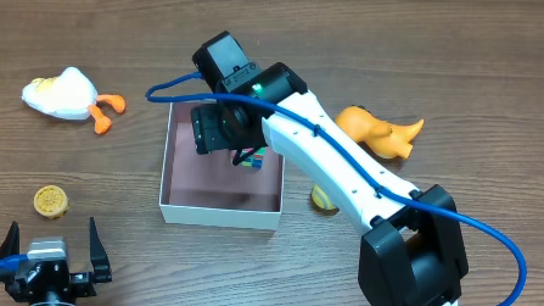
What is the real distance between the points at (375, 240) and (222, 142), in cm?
34.6
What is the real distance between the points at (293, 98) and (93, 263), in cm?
33.5
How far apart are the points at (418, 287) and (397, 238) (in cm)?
6.5
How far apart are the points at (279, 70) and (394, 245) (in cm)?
24.5
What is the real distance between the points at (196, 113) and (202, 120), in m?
0.02
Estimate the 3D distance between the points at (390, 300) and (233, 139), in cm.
33.2
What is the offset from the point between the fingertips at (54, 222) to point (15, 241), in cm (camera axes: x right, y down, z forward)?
-4.7, 2.5, -1.3
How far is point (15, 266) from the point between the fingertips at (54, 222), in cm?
7.6
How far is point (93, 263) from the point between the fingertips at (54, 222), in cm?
9.1
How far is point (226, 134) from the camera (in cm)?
75.6
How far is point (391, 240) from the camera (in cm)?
48.8
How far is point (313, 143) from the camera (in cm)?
56.1
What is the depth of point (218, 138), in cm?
77.8
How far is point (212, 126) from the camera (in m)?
0.78
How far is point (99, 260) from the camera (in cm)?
70.6
